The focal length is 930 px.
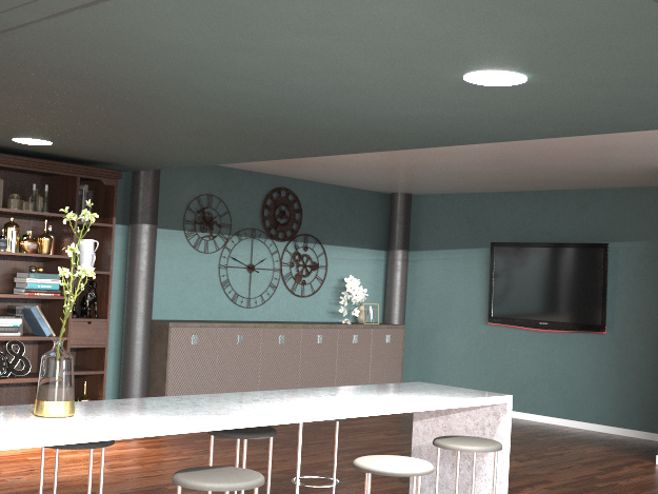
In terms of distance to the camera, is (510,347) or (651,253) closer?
(651,253)

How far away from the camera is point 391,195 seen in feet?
33.1

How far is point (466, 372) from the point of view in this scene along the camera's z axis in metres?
9.46

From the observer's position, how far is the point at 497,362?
9.20m

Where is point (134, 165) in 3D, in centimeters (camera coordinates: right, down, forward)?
(-150, -62, 730)

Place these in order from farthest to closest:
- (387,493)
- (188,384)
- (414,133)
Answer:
(188,384) → (387,493) → (414,133)

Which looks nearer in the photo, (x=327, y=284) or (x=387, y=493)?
(x=387, y=493)

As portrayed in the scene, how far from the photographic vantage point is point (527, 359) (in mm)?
8948

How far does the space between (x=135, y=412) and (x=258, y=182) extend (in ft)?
18.3

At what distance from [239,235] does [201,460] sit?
2990mm

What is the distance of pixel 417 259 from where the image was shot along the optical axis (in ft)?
32.9

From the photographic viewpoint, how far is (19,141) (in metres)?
6.21

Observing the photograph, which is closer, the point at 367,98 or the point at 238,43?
the point at 238,43

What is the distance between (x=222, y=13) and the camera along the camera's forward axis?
2.97m

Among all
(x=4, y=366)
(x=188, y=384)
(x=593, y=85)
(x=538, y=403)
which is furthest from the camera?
(x=538, y=403)

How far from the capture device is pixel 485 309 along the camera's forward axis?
368 inches

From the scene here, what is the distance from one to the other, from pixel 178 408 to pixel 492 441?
1546 mm

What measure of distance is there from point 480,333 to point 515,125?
5.04 metres

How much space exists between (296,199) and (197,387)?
7.32ft

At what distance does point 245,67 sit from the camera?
371cm

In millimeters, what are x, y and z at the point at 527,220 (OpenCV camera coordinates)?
(1946, -257, 9063)

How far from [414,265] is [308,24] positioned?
715 centimetres

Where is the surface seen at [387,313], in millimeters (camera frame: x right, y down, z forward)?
(633, 712, 9971)
